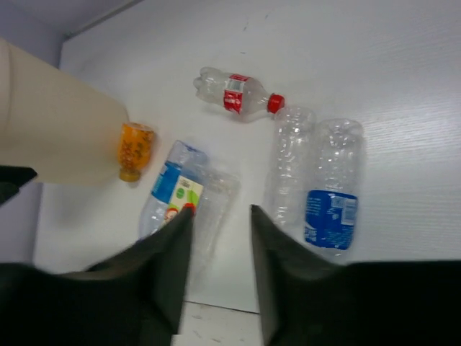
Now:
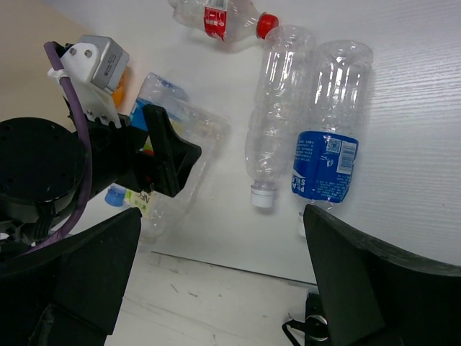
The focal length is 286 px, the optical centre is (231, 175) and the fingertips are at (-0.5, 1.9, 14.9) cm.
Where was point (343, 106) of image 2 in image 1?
[342, 169]
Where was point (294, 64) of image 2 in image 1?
[301, 136]
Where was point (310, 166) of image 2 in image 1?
[319, 219]
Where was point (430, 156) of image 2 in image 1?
[417, 208]
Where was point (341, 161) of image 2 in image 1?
[344, 215]
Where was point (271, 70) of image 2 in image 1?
[282, 141]
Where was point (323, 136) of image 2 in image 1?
[328, 194]
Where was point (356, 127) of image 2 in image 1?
[354, 186]
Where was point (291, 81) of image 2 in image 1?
[299, 149]
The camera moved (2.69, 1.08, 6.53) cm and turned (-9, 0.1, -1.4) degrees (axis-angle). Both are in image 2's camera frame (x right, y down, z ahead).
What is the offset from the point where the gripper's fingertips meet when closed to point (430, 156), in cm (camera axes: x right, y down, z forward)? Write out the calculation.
In image 1: (417, 208)
Lens distortion: small
Corrected for the turn = (417, 208) rotated by (9, -0.1, 1.4) degrees = (415, 167)
Disparity in x = 415 − 430 = -15 px
Pixels from centre = 415 − 231 = 184 px
Depth = (focal length × move right − pixels from centre × move ahead) ÷ disparity = (286 × 2.69 − 184 × 6.53) ÷ (-15) = (769.34 − 1201.52) ÷ (-15) = -432.18 ÷ (-15) = 28.8 cm
Right of the camera ≈ 20.3 cm
Down from the camera ≈ -1.9 cm
From the fingertips = (right, down, depth) − fingertips = (20.3, -1.9, 28.8) − (-0.5, 1.9, 14.9) = (20.8, -3.8, 13.9) cm
Between the fingers? no
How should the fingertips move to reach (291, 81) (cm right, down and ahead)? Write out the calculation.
In image 1: (299, 149)
Lens distortion: small
Corrected for the turn = (299, 149) rotated by (9, -0.1, 1.4) degrees = (301, 104)
Disparity in y = 104 − 81 = 23 px
Pixels from centre = 104 − 175 = -71 px
Depth = (focal length × move down − pixels from centre × move ahead) ÷ disparity = (286 × 1.08 − (-71) × 6.53) ÷ 23 = (308.88 − (-463.63)) ÷ 23 = 772.51 ÷ 23 = 33.6 cm
Right of the camera = (x − centre x) × depth ÷ focal length = (291 − 231) × 33.6 ÷ 286 = 7.0 cm
Down from the camera = (y − centre y) × depth ÷ focal length = (81 − 175) × 33.6 ÷ 286 = -11.0 cm
From the fingertips = (right, down, depth) − fingertips = (7.0, -11.0, 33.6) − (-0.5, 1.9, 14.9) = (7.5, -12.9, 18.7) cm
Between the fingers? no
